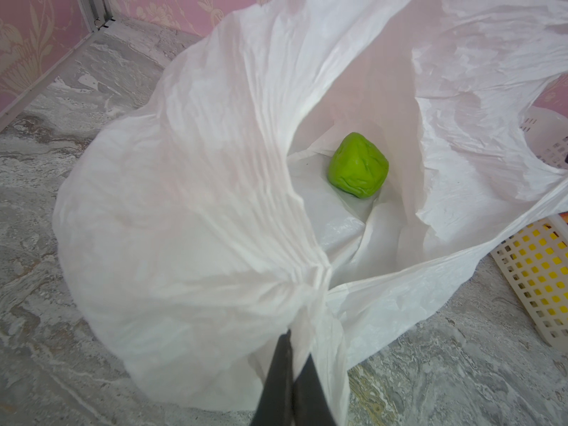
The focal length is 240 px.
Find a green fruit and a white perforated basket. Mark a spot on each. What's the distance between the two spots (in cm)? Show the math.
Green fruit: at (358, 164), depth ≈ 29.8 cm
White perforated basket: at (562, 265), depth ≈ 25.5 cm
Gap across the image ≈ 23.4 cm
Depth gap = 29.8 - 25.5 = 4.3 cm
Straight-line distance = √(gap across the image² + depth gap²) = √(23.4² + 4.3²) = 23.8 cm
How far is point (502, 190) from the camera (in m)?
0.196
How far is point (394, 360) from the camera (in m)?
0.237
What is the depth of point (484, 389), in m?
0.242
